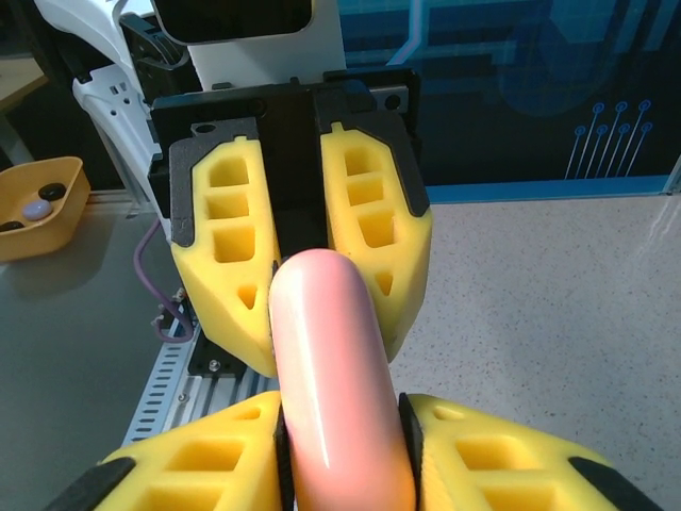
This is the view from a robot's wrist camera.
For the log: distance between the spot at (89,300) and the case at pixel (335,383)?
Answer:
667 millimeters
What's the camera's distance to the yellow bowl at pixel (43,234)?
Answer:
680 millimeters
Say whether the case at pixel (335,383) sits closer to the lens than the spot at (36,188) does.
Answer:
yes
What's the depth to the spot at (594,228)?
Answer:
660 millimeters
